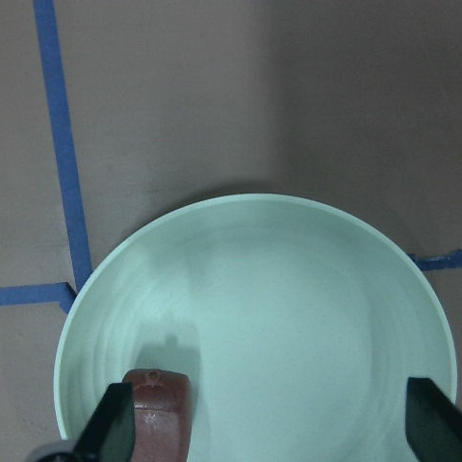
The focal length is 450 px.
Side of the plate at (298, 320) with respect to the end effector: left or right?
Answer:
Right
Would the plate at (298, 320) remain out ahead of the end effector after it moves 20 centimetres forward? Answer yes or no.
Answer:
No
